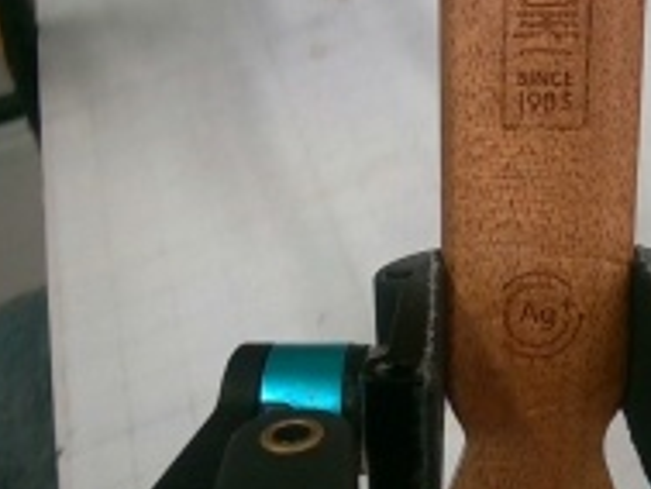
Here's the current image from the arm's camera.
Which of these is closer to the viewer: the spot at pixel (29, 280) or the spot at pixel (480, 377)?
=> the spot at pixel (480, 377)
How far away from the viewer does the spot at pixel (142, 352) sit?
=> 30.3 cm
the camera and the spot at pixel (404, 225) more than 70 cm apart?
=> nope
